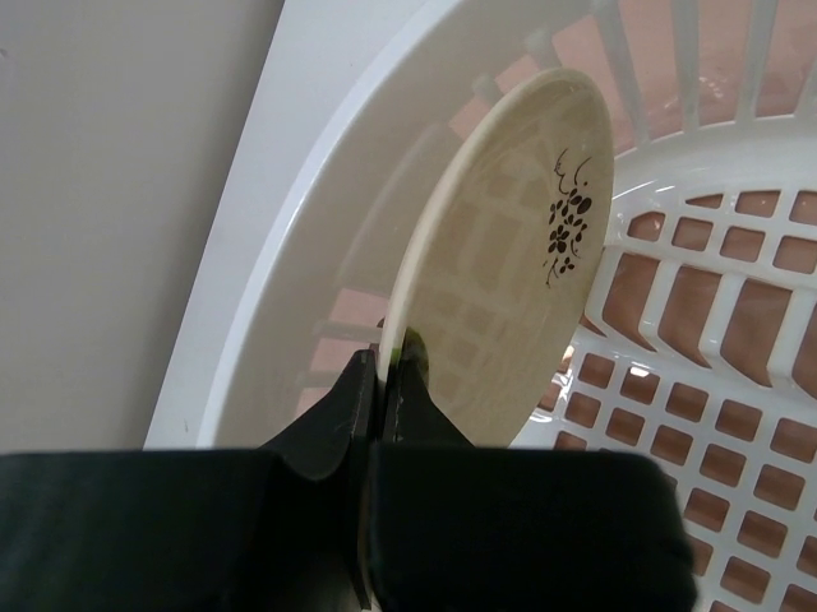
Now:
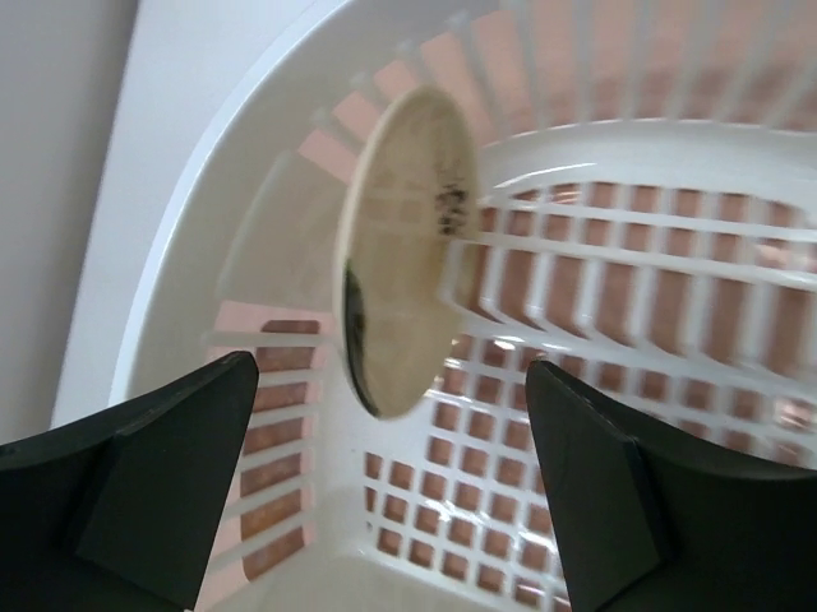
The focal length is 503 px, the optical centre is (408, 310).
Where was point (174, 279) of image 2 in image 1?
[294, 260]
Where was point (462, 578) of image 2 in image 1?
out of view
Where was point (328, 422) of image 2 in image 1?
hidden
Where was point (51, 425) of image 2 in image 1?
[163, 384]
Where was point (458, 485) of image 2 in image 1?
hidden
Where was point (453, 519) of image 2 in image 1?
hidden
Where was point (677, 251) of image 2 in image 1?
out of view
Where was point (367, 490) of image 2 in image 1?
hidden
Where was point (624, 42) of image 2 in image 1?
out of view
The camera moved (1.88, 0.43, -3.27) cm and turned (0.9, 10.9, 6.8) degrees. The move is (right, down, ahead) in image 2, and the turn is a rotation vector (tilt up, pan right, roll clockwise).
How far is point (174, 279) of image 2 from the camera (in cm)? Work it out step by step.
Same point in image 1: (294, 260)
Lens distortion: small
Without the rotation = (294, 260) rotated by (-0.9, -10.9, -6.8) degrees = (183, 286)
Disparity in x = 183 − 174 = 9 px, too small to triangulate
Depth ≈ 19.9 cm
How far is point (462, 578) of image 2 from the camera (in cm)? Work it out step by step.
Same point in image 1: out of view, so can't triangulate
Depth ≈ 29.8 cm
